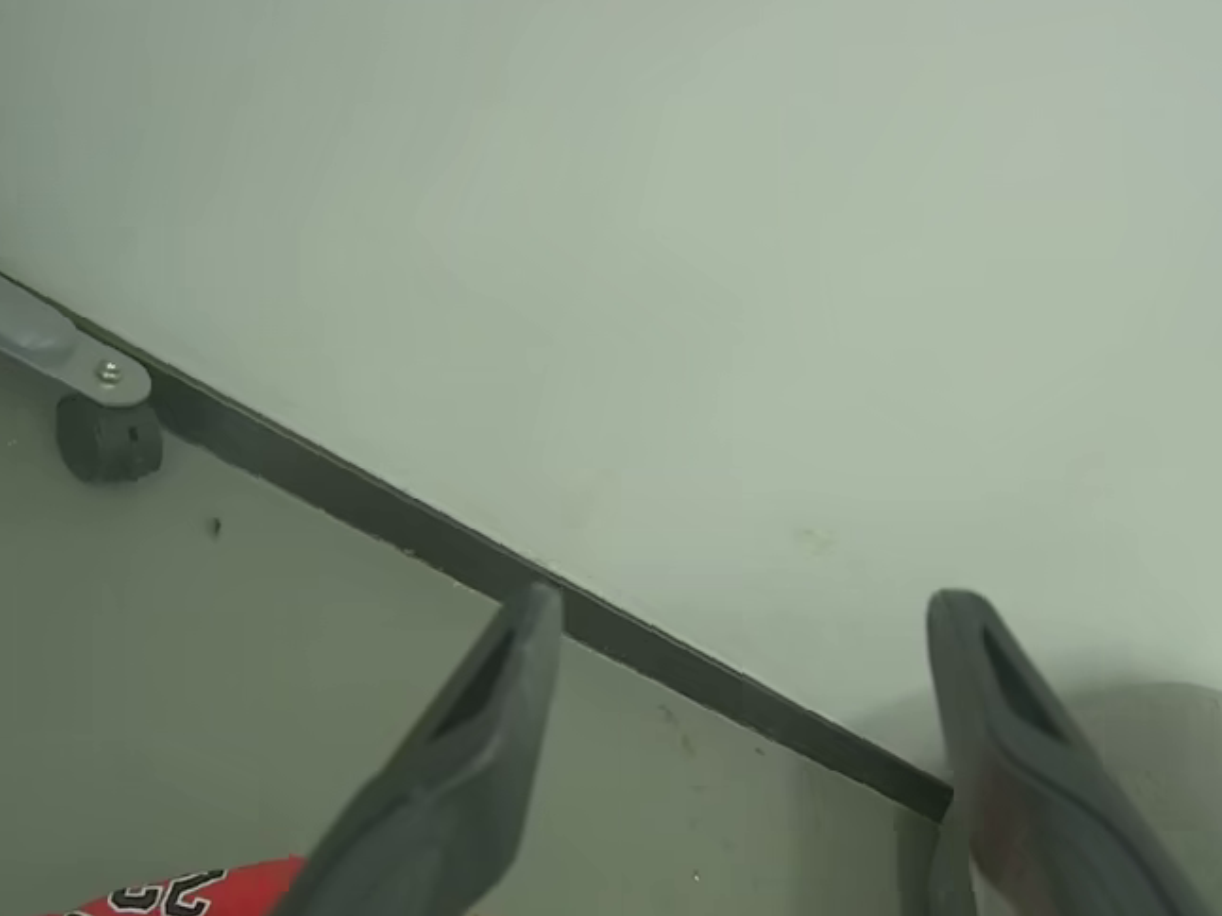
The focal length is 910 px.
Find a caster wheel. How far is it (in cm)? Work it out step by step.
Location: (108, 437)
Edge pixels: (57, 439), (161, 439)
Size in the image = 161 - 57 = 104 px
True size ~ 6.0 cm
Distance = focal length * true size / size in the image = 910 * 6.0 / 104 = 52.5 cm
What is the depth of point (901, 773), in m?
0.863
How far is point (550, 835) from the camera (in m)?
0.628
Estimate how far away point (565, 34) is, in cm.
46.4
